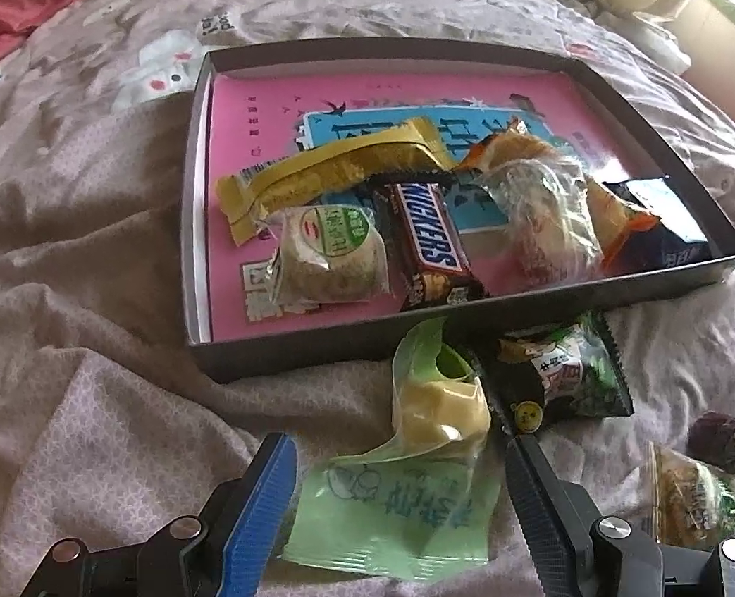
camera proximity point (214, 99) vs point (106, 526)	point (106, 526)
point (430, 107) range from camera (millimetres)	271
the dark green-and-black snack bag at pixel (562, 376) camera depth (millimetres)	145
